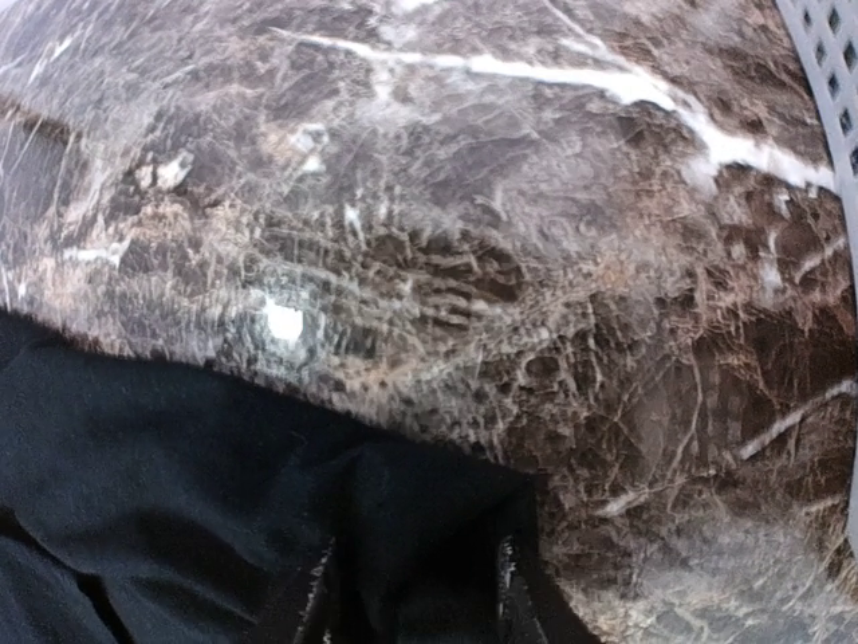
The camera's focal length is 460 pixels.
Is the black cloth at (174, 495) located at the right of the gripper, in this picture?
nope

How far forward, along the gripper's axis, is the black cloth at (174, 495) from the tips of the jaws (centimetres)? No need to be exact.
The black cloth at (174, 495): 2 cm.

